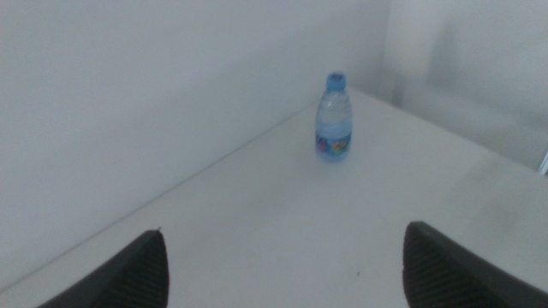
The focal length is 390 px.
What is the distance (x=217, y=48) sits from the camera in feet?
2.005

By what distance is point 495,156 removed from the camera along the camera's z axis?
2.224 ft

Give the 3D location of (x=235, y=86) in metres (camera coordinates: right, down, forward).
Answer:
(-0.076, -0.121, 0.677)

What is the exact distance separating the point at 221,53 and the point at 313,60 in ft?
0.768

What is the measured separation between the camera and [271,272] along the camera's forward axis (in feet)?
1.825

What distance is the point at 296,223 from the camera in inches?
24.25

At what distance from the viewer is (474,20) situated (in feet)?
2.507

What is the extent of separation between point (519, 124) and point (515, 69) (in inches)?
4.61

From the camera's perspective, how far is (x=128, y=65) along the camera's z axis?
0.523 m

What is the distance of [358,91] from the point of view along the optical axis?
869 millimetres

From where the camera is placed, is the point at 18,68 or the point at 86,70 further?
the point at 86,70

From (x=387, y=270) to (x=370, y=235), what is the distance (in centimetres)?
6.1

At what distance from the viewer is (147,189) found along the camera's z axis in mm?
661

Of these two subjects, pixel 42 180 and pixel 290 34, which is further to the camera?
pixel 290 34

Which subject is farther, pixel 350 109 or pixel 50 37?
pixel 350 109

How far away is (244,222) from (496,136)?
59.4cm

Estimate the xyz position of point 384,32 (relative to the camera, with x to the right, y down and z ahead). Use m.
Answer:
(0.246, -0.288, 0.908)

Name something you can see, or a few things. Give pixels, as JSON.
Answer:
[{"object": "water bottle", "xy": [333, 119]}]
